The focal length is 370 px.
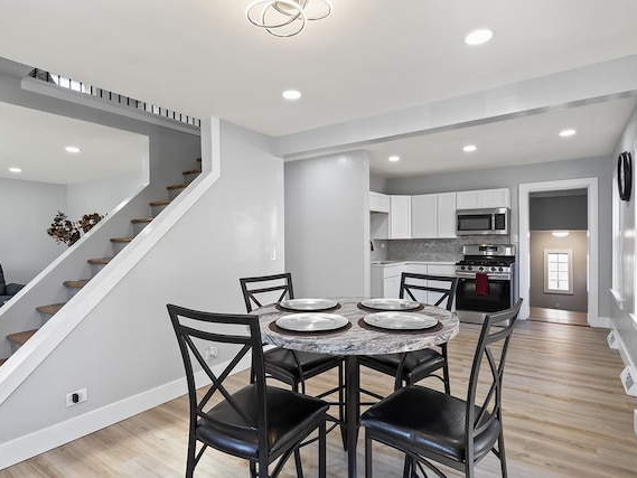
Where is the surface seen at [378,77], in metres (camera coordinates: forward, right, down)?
(2.53, 0.41, -1.10)

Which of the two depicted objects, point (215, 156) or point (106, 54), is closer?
point (106, 54)

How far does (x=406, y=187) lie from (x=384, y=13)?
5031mm

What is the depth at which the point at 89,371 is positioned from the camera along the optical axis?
2.47 metres

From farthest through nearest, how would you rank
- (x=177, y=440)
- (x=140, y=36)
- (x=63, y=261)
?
(x=63, y=261) > (x=177, y=440) > (x=140, y=36)

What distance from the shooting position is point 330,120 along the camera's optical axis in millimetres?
3448

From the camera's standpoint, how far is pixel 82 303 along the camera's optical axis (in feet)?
8.04

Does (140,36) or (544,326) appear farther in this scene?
(544,326)

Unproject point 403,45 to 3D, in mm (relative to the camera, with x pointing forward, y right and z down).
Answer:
(2098, 481, -1096)

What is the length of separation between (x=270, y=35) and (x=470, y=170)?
15.9 ft

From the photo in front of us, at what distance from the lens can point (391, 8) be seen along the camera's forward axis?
5.75ft

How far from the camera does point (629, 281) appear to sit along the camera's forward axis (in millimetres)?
3230

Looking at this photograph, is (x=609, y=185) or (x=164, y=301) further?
(x=609, y=185)

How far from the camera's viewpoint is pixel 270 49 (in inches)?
84.5

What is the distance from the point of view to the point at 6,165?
5.14 m

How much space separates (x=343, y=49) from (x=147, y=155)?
2.83 m

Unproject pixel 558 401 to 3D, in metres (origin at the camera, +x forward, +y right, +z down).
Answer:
(2.86, 1.84, 1.25)

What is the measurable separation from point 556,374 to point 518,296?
2.44m

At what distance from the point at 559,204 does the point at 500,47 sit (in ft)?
23.6

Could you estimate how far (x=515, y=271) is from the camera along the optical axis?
217 inches

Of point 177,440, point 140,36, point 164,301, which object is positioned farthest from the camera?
point 164,301

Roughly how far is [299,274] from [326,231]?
2.21 ft

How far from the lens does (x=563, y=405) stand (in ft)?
9.11
